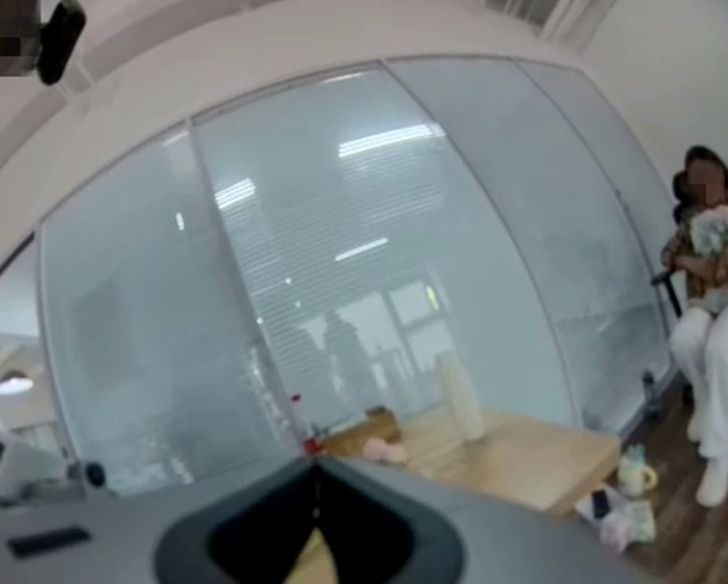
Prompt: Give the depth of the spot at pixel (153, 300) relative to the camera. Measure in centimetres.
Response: About 78.1 centimetres.

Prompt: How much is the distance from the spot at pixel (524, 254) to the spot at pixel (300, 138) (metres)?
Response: It's about 1.056 metres.

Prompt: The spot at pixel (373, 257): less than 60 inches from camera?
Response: yes

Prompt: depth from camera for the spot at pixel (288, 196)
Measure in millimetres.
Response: Approximately 966 millimetres.

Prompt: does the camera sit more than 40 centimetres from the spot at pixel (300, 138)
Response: yes

